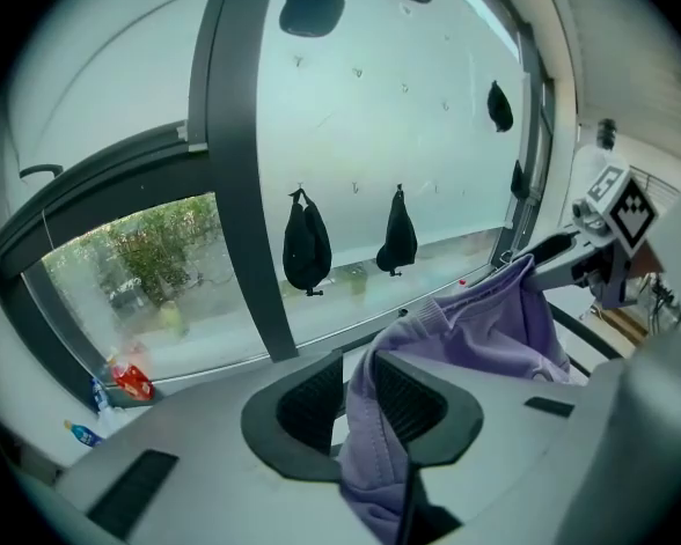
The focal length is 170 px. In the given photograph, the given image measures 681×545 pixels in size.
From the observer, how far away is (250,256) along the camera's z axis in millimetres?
315

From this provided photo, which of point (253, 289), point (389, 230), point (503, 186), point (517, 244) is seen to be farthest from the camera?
point (517, 244)

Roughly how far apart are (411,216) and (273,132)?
1.613ft

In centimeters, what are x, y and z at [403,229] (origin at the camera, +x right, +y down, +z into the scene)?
(19.8, -13.6, 51.9)

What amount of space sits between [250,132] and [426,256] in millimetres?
796

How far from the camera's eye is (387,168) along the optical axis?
446 mm

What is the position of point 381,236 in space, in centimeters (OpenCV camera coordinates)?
(13.5, -11.9, 55.6)

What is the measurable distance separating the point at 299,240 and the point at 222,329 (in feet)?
1.217

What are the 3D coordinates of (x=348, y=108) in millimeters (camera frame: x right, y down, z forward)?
(10, -395, 324)

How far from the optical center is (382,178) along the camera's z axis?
0.457 metres

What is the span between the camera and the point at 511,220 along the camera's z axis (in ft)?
3.109

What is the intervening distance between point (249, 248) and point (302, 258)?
13.5 cm

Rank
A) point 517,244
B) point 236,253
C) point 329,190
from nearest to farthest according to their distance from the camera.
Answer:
point 236,253, point 329,190, point 517,244

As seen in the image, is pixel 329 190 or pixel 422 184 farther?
pixel 422 184

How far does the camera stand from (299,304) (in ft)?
1.897

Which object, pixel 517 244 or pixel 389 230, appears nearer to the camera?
pixel 389 230

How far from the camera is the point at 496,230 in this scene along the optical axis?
1.041m

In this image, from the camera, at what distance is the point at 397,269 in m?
0.711

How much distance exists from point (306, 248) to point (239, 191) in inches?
7.74

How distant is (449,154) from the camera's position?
503 mm

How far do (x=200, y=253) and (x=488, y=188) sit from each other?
4.095ft

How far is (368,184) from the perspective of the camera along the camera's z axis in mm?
450

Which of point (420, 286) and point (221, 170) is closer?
point (221, 170)
